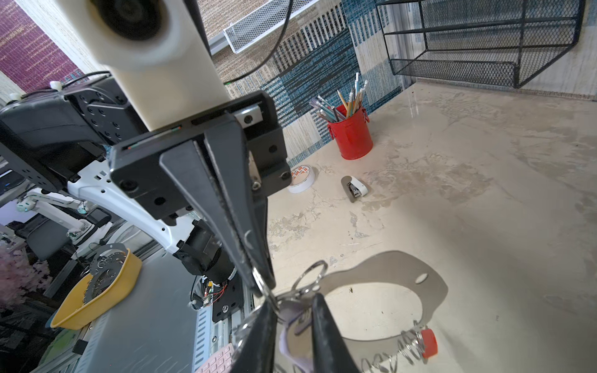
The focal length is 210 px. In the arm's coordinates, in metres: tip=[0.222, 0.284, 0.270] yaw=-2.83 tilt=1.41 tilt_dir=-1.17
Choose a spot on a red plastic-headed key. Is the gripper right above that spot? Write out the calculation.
Red plastic-headed key: at (427, 341)
Going straight down, the gripper lands: below the picture
Gap right in the picture ≈ 0.053 m
Gap up in the picture ≈ 0.053 m
Picture right, in the arm's axes = (cos(yaw), sin(yaw)) = (cos(-2.83), sin(-2.83)) = (-0.952, -0.307)
Picture up, in the arm's axes = (-sin(yaw), cos(yaw)) = (0.307, -0.952)
Move = gap right × picture right + gap up × picture up = 0.053 × (-0.952, -0.307) + 0.053 × (0.307, -0.952) = (-0.034, -0.067) m
Target = tip + move = (0.222, 0.284) + (-0.034, -0.067) = (0.188, 0.217) m
Distance to move = √((-0.034)² + (-0.067)²) = 0.075 m
Lined up (within 0.02 m)? 0.075 ≥ 0.02, so no
